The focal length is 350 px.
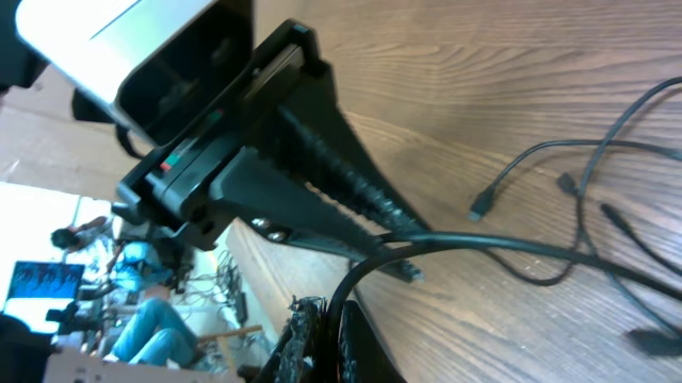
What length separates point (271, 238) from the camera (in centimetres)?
15.8

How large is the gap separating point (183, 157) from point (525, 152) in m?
0.341

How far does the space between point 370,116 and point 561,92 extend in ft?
0.913

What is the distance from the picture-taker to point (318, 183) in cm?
15.1

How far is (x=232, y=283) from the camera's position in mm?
2633

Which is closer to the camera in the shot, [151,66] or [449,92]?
[151,66]

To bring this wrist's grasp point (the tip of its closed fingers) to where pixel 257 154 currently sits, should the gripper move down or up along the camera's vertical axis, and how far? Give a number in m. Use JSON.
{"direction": "up", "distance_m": 0.047}

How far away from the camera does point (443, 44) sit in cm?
47.4

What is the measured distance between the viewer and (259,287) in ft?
2.390

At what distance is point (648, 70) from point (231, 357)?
7.247ft

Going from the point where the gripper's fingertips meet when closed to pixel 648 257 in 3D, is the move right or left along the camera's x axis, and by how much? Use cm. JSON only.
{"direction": "right", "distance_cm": 24.1}

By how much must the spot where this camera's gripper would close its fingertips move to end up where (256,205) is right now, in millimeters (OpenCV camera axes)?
(-28, -29, 23)

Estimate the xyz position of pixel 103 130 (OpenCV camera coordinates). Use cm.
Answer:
(-47.8, -12.2, 70.1)

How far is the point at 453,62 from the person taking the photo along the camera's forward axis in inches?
17.88

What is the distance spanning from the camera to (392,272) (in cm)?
13.1

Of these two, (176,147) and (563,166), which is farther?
(563,166)

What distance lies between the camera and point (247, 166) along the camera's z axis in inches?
4.69

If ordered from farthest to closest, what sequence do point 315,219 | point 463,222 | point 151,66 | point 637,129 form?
point 463,222, point 637,129, point 315,219, point 151,66

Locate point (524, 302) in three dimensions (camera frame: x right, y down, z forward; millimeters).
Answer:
(177, 107, 326)

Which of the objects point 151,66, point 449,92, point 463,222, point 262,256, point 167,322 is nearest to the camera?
point 151,66

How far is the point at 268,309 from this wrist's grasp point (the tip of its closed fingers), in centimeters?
63.7

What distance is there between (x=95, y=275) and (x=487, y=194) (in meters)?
3.492

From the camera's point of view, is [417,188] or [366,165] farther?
[417,188]

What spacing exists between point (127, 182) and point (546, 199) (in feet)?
1.135

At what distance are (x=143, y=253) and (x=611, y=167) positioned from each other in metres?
3.931

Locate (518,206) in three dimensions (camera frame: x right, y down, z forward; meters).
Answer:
(0.183, 0.018, 0.350)

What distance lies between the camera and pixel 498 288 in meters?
0.348
